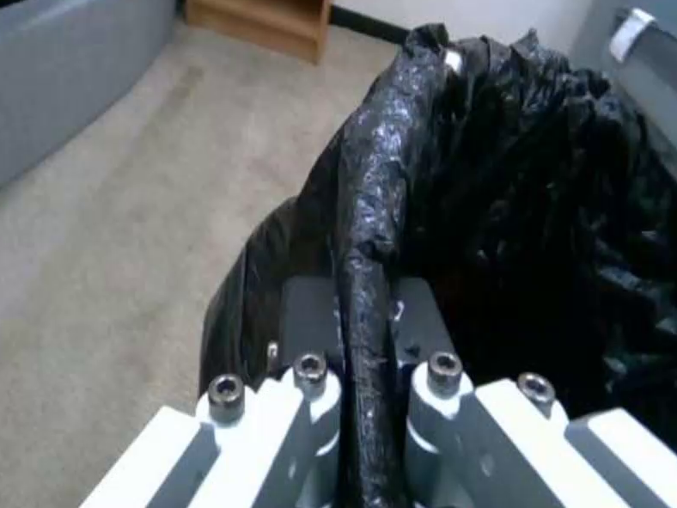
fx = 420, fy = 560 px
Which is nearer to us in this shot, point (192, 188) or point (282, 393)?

point (282, 393)

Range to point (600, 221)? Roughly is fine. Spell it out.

twenty-one centimetres

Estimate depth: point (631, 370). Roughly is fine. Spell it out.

twenty-two centimetres

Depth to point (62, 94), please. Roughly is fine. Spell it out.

seventy-two centimetres

